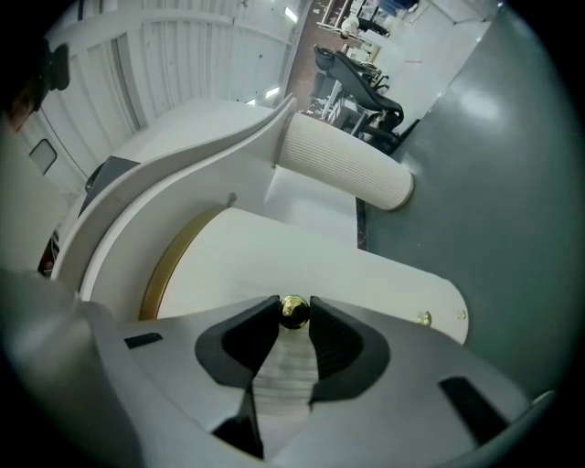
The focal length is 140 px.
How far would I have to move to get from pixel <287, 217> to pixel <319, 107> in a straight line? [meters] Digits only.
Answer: 3.578
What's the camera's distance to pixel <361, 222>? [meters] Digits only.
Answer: 0.943
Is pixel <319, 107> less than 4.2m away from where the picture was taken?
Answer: Yes.
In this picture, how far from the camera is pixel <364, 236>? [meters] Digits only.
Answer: 0.895
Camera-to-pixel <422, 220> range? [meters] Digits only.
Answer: 0.500
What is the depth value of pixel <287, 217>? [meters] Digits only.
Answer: 0.805
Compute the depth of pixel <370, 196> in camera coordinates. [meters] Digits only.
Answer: 0.658
